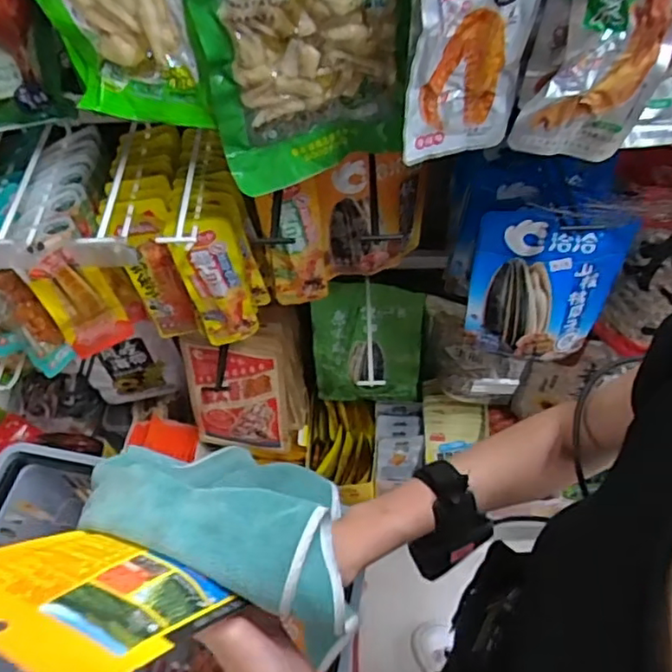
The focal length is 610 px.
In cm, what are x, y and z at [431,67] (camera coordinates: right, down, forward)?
(7.0, -19.7, 44.7)

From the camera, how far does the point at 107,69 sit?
21.09 inches

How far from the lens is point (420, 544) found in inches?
19.35

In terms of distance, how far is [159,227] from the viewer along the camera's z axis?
677 millimetres

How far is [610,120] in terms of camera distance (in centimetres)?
45.7

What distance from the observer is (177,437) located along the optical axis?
3.691 ft

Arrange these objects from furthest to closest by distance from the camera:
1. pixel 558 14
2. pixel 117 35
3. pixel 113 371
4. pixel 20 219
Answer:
pixel 113 371 → pixel 20 219 → pixel 117 35 → pixel 558 14

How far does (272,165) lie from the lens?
581 mm

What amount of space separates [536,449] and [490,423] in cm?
71.3

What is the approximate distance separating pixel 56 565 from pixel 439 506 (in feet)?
0.899

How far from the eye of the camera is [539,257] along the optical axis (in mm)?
655

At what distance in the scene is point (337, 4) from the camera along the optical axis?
47.4 centimetres

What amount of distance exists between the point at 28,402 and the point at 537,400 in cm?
98.2

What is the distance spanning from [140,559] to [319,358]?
682 millimetres

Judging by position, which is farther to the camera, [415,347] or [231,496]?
[415,347]

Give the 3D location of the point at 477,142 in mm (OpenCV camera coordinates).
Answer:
(120, -164, 515)

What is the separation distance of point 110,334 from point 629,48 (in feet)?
2.237

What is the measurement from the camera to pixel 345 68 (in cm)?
51.7

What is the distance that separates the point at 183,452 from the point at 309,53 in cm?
81.8

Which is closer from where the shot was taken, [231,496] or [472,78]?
[231,496]

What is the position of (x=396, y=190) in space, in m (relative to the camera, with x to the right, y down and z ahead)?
(0.075, -0.181, 0.758)

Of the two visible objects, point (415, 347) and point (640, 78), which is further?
point (415, 347)

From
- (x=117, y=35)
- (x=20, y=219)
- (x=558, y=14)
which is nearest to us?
(x=558, y=14)
